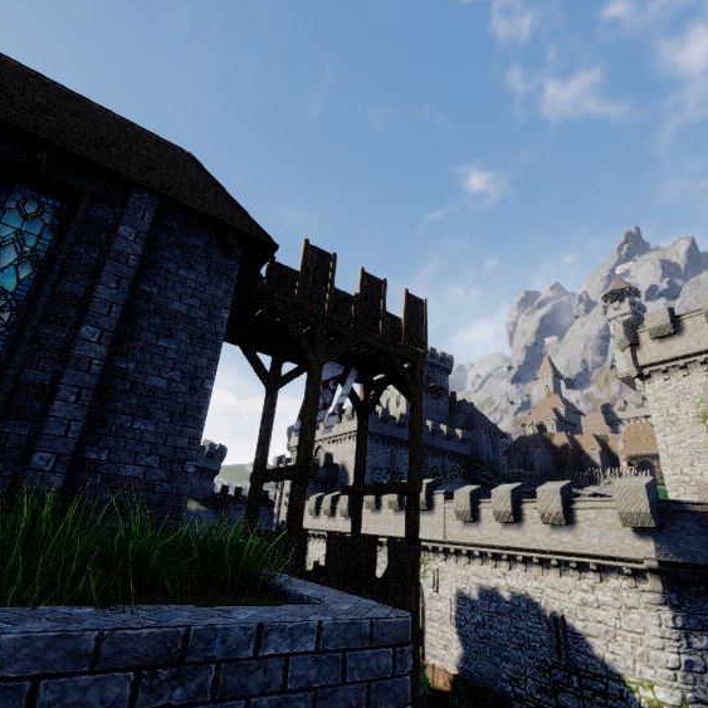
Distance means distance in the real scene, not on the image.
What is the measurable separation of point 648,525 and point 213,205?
21.3 m

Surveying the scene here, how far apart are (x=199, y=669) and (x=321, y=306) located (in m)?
10.1

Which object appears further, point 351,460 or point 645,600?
point 351,460

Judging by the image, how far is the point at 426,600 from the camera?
27.2m

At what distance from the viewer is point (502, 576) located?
23381 mm

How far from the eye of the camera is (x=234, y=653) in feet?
7.56

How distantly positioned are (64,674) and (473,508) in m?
26.7

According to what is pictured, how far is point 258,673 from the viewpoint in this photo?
2.34 m

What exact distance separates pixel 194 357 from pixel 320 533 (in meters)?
36.8

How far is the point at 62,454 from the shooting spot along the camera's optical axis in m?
5.49

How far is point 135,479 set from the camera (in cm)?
626

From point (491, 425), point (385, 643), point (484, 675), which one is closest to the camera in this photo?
point (385, 643)

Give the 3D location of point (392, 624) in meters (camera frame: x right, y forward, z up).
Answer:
(0.29, 2.94, -2.02)

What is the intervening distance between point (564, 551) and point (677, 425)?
11.7 metres

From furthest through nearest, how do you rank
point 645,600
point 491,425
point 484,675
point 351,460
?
point 491,425, point 351,460, point 484,675, point 645,600

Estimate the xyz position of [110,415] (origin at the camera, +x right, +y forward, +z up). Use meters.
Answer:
(-3.90, 6.33, -1.00)

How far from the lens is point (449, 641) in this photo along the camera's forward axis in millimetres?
24836

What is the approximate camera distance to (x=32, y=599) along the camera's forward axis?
277cm

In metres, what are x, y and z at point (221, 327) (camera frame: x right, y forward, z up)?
(-2.60, 7.88, 0.50)

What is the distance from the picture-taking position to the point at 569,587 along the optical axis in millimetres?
20354

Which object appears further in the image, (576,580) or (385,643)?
(576,580)

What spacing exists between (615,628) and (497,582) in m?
6.40

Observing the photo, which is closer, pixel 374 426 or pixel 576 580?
pixel 576 580
